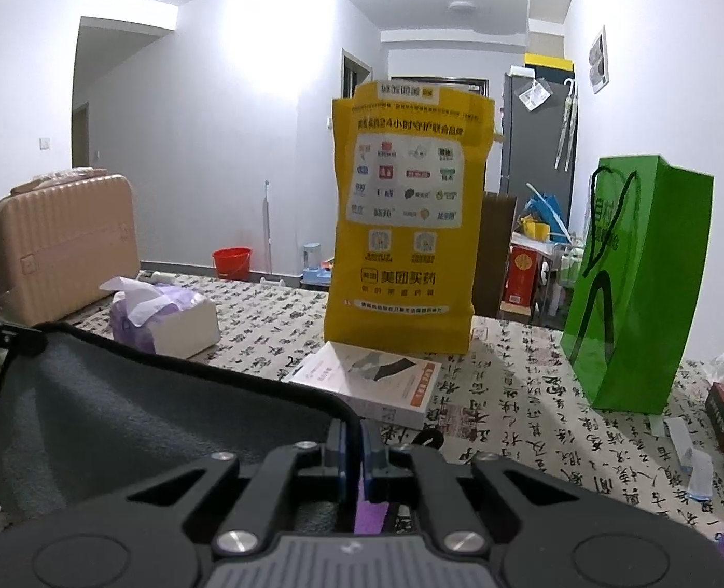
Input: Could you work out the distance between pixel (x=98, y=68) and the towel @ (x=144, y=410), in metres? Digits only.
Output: 4.74
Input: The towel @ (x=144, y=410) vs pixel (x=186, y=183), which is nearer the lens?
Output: towel @ (x=144, y=410)
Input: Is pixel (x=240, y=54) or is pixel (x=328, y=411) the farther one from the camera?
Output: pixel (x=240, y=54)
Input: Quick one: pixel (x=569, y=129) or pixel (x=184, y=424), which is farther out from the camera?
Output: pixel (x=569, y=129)
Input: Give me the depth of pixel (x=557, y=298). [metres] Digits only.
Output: 1.77
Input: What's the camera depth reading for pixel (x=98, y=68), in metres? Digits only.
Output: 2.97
